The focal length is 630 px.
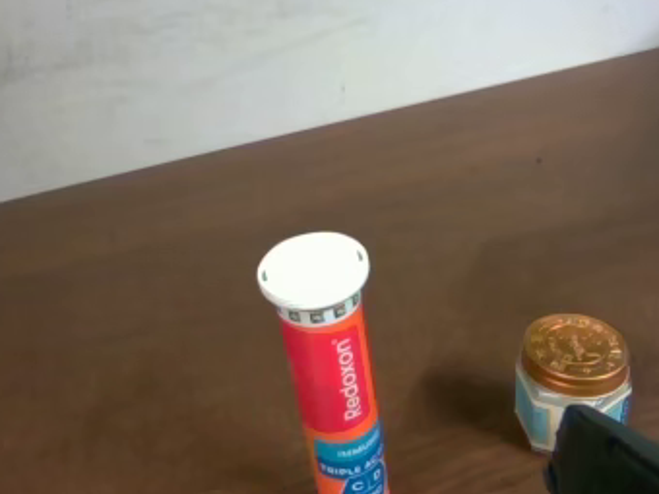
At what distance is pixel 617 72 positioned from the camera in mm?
624

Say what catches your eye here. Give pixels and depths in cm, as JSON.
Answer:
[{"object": "orange tube", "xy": [334, 394], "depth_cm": 19.8}, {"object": "small gold-lidded jar", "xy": [570, 378], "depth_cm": 25.2}]

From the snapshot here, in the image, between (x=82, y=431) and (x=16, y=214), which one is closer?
(x=82, y=431)

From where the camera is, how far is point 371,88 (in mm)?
615

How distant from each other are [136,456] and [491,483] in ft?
0.549

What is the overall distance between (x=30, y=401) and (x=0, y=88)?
32.2cm

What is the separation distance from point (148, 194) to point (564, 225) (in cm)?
34.2

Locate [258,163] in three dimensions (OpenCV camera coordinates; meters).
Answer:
(-0.066, -0.077, 0.575)

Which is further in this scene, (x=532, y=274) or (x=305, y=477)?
(x=532, y=274)

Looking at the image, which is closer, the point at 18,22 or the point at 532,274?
the point at 532,274

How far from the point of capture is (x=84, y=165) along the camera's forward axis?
0.589m

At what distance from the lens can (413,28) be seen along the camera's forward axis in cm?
59.3

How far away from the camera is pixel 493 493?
10.78 inches

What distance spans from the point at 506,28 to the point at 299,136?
0.730 ft

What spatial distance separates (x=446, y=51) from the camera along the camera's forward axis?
0.613 metres

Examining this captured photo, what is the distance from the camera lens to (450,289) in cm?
38.9

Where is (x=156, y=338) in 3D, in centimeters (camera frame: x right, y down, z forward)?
(-10.9, 5.7, 38.6)

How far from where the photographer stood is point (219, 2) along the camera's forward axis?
0.541 m
